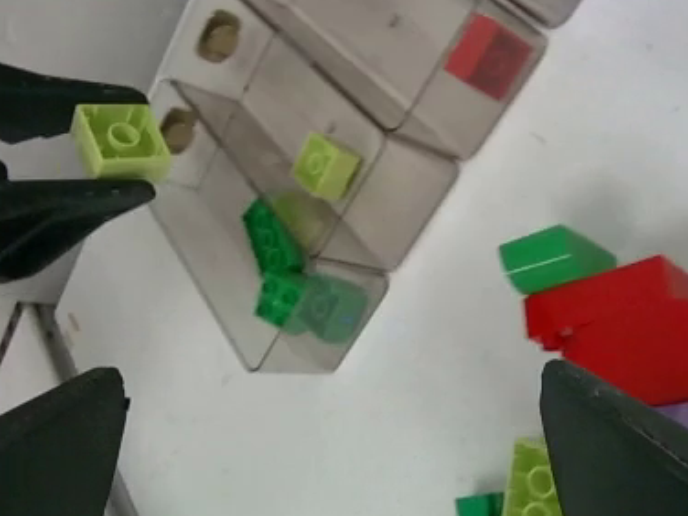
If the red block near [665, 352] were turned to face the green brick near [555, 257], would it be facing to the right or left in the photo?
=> left
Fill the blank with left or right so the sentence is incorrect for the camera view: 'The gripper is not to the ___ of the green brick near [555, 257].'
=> left
